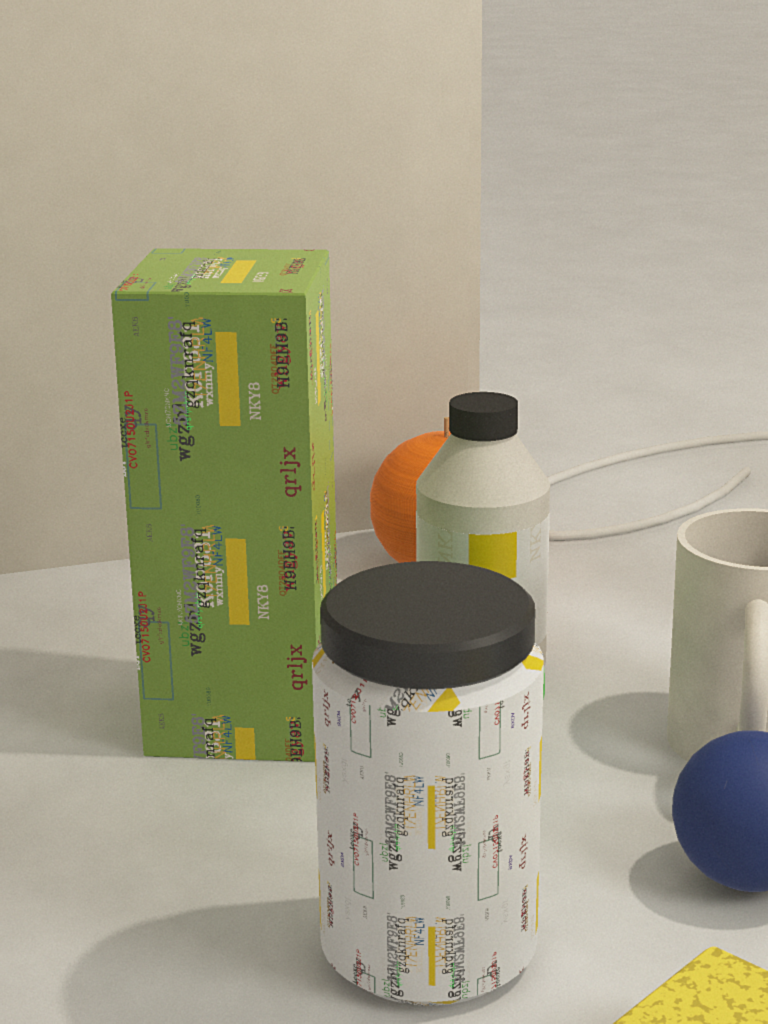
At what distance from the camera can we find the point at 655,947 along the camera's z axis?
0.599 meters

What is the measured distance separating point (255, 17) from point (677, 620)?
0.363 metres

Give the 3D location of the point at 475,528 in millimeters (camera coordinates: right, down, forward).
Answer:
(39, 7, 754)

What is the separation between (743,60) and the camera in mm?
2832

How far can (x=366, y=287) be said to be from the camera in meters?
0.911

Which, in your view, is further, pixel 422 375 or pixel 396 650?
pixel 422 375

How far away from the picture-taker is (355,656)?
53.2 centimetres

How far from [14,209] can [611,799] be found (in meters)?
0.403

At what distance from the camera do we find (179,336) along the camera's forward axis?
65.9 cm

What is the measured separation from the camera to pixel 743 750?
0.612 meters

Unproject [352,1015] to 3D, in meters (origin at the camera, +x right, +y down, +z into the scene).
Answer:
(-0.010, 0.162, 0.567)

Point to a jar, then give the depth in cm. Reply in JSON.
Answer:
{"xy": [428, 780], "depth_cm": 53.4}

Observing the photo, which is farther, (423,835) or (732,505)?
(732,505)

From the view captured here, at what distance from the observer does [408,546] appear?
0.868 meters

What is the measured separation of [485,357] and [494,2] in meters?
2.744

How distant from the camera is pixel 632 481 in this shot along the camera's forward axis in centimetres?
102.5

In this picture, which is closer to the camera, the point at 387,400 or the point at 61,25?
the point at 61,25

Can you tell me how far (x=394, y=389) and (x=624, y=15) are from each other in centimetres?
279.1
